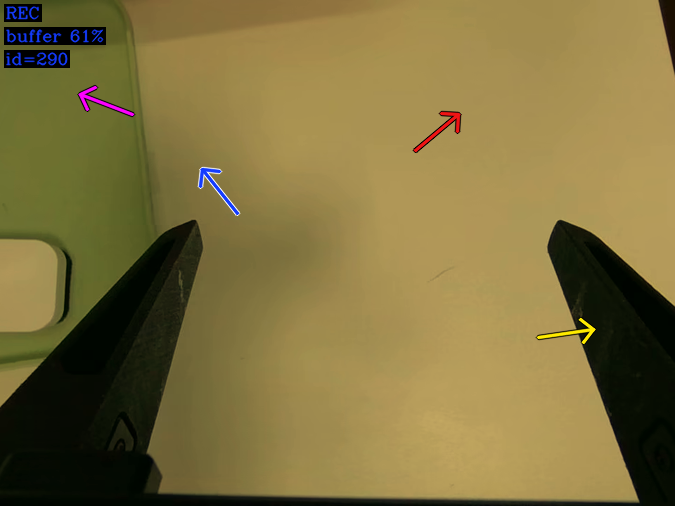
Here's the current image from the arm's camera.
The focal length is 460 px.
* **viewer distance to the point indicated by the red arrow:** 0.347 metres
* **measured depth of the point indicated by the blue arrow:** 0.339 metres
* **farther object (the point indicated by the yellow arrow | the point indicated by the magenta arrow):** the point indicated by the magenta arrow
